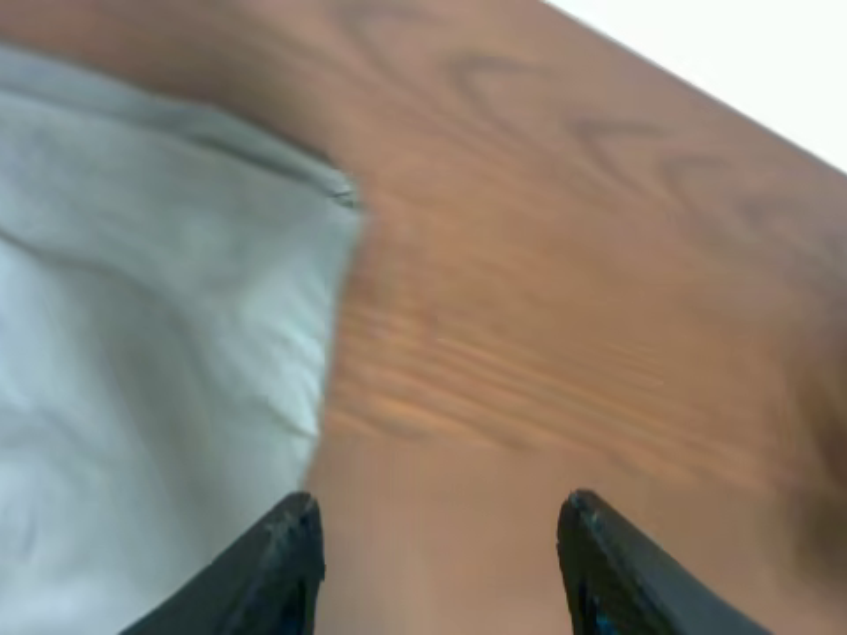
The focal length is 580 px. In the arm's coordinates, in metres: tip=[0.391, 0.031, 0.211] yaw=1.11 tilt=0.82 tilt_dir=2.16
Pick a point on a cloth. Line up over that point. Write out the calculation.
Cloth: at (113, 237)
Spot straight below the gripper: (234, 473)
Error right in the image ≈ -0.062 m
Error up in the image ≈ 0.105 m
Image right, in the arm's axes = (cos(yaw), sin(yaw)) = (cos(1.11), sin(1.11)) = (0.445, 0.896)
Image up, in the arm's axes = (-sin(yaw), cos(yaw)) = (-0.896, 0.445)
Move = error right · image right + error up · image up = -0.062 · (0.445, 0.896) + 0.105 · (-0.896, 0.445) = (-0.122, -0.009) m
Target = tip + move = (0.391, 0.031) + (-0.122, -0.009) = (0.269, 0.022) m
Distance to move = √((-0.122)² + (-0.009)²) = 0.122 m
Lined up already (within 0.02 m)? 0.122 ≥ 0.02, so no
